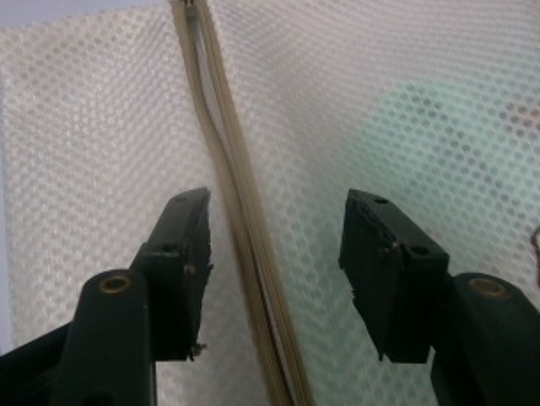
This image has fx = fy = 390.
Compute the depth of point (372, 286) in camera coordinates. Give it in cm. 8.6 centimeters, roughly.
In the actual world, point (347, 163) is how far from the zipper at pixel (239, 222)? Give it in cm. Estimated: 4.7 centimeters.
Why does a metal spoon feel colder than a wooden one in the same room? Metal conducts heat away from your hand faster than wood does.
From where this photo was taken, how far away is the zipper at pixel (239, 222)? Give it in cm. About 13.6 centimeters.
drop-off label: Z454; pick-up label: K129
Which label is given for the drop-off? The drop-off label is Z454.
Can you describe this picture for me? Two black gripper fingers reach over a white mesh fabric with a tan zipper running down it.
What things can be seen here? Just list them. White mesh fabric, tan zipper, black gripper fingers
